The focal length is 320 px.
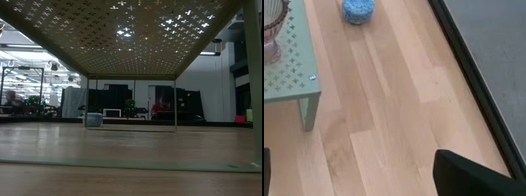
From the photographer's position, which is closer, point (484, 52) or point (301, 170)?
point (301, 170)

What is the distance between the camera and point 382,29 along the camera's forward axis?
645 millimetres

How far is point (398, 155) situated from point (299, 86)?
0.700 ft

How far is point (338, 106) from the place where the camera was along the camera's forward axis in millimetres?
544

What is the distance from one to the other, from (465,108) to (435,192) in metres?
0.168

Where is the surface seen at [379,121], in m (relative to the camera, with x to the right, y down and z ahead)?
(-0.029, 0.041, 0.549)

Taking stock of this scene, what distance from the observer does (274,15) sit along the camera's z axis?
333 mm

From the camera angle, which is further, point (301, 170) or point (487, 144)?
point (487, 144)

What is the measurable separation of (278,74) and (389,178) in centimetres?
23.9

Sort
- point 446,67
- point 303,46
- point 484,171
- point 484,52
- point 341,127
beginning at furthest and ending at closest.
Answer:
point 484,52 → point 446,67 → point 341,127 → point 303,46 → point 484,171

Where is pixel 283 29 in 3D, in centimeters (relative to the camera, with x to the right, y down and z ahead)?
(-15.6, -9.8, 42.8)

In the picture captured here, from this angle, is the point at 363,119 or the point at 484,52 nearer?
the point at 363,119

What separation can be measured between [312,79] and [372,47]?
0.236 metres

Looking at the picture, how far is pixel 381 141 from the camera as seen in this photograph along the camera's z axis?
0.533 m

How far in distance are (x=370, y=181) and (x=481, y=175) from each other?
0.426 meters

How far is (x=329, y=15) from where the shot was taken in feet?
2.073

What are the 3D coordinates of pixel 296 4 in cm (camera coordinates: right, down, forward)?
(-14.3, -13.8, 45.3)

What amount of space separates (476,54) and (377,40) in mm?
1269

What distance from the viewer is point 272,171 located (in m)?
0.462

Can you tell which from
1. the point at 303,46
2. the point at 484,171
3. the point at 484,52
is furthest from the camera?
the point at 484,52

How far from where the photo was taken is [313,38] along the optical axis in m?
0.597

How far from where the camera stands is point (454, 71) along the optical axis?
638 millimetres

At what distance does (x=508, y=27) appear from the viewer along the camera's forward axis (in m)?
1.961
